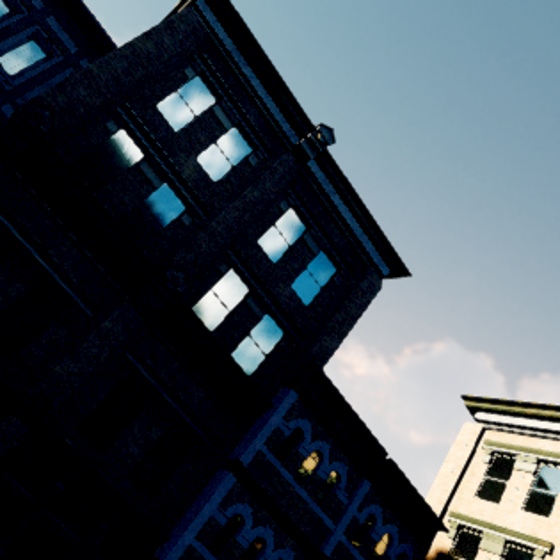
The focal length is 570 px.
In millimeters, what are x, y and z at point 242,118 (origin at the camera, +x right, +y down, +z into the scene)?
(-1102, -4981, 16957)

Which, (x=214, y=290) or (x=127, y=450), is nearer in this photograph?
(x=127, y=450)

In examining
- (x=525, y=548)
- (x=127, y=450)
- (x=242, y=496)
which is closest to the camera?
(x=127, y=450)

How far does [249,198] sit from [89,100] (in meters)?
5.16

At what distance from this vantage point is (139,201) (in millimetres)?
15249

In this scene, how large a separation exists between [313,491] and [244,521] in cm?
236

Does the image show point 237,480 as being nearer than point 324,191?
Yes

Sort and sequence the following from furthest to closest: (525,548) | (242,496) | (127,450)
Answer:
(525,548) → (242,496) → (127,450)

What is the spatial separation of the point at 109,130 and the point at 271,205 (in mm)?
5326

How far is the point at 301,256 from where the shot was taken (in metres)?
18.2

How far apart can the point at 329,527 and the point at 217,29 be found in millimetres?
15066

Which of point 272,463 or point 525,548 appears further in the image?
point 525,548

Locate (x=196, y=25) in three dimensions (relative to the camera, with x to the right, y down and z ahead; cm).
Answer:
(-242, -749, 1615)

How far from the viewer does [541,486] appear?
19198mm

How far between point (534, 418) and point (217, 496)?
1226 cm

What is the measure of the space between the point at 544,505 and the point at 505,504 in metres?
1.28

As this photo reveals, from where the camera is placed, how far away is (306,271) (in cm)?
1848

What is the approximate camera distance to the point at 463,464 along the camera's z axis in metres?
21.4

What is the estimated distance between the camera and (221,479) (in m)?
15.5

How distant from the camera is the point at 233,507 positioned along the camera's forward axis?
15609 millimetres

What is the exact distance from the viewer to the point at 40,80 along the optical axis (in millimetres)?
17741

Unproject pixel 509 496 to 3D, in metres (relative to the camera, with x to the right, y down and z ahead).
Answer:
(7.78, 7.19, 19.53)

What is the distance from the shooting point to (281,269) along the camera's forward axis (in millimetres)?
17778
